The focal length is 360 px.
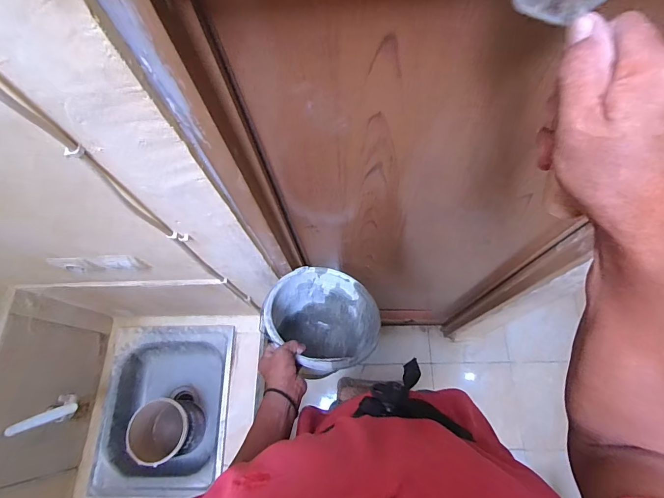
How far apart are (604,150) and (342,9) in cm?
24.6

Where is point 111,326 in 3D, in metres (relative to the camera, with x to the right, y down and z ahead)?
(-0.722, 0.254, 1.189)

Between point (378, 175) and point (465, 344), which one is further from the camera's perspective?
point (465, 344)

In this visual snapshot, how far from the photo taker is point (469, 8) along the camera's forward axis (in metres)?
0.32

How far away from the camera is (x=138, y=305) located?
3.835 feet

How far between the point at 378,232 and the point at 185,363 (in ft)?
2.94

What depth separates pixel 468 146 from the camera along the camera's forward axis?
1.666 feet

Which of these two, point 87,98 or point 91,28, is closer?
point 91,28

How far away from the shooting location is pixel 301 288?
2.810 ft

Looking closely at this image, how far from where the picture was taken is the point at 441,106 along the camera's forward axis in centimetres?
43.6

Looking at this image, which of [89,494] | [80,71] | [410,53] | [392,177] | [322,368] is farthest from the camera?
[89,494]

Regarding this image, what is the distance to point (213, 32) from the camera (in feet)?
1.10

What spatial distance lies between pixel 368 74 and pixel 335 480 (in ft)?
1.25

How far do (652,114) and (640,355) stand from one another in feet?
0.57

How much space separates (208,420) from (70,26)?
1.23m

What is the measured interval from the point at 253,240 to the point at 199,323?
0.67 metres

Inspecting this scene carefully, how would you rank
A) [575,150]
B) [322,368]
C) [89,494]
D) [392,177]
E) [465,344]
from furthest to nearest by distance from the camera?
1. [465,344]
2. [89,494]
3. [322,368]
4. [392,177]
5. [575,150]

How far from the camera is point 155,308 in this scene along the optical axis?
3.922 ft

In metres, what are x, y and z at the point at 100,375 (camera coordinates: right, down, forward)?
(-0.735, 0.404, 1.154)

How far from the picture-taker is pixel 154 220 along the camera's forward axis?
563 millimetres

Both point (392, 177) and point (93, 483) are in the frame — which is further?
point (93, 483)

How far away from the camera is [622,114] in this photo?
20.3 cm

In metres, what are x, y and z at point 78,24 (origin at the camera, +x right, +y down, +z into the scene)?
(-0.190, -0.168, 0.271)
